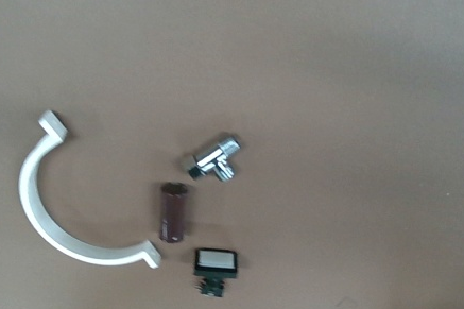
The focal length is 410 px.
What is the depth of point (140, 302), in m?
0.527
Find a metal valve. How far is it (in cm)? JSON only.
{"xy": [215, 157], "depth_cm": 41.6}
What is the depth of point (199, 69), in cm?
39.3
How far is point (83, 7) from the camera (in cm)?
36.5
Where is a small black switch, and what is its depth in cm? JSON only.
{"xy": [215, 264], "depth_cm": 46.9}
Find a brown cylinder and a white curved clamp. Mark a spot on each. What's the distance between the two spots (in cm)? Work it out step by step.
Brown cylinder: pixel (173, 212), depth ≈ 43.9 cm
White curved clamp: pixel (51, 233), depth ≈ 45.7 cm
Difference in the image plane ≈ 14.1 cm
Depth difference = 45.7 - 43.9 = 1.8 cm
Straight-line distance = sqrt(difference in the image plane^2 + depth difference^2) = sqrt(14.1^2 + 1.8^2) = 14.2 cm
